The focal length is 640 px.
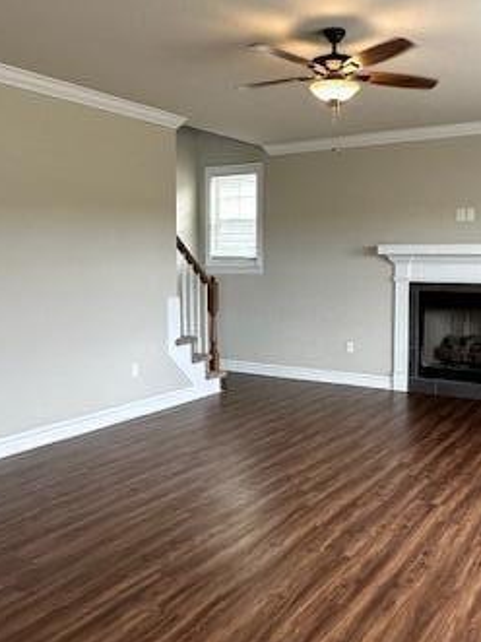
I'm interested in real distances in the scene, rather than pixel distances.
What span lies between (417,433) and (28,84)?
4.04m

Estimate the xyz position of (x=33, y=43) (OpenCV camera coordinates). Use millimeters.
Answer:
(-1267, -1726, 4088)

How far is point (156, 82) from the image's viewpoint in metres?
4.91

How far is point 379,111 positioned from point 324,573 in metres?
4.22

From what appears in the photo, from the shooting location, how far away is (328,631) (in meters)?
2.51

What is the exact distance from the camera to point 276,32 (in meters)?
3.75

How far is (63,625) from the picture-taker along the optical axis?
266 cm

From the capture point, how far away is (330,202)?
7205 millimetres

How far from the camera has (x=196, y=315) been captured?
6792mm

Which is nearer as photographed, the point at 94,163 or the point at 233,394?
the point at 94,163

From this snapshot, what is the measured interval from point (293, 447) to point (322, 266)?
9.53ft

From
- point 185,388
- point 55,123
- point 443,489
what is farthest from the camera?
point 185,388

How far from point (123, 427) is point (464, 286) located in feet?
11.8

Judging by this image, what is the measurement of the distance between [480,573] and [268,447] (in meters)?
2.23

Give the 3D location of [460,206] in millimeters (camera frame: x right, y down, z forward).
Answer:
(2257, -1172, 6349)

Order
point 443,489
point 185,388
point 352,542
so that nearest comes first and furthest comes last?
point 352,542 < point 443,489 < point 185,388

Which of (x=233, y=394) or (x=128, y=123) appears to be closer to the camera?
(x=128, y=123)

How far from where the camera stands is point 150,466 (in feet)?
15.0

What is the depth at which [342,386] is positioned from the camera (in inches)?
278

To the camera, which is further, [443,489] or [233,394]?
[233,394]

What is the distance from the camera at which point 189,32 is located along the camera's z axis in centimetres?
378

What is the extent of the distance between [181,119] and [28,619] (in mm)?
4571

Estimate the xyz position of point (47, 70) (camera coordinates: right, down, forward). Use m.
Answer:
(-1.36, -1.79, 4.69)
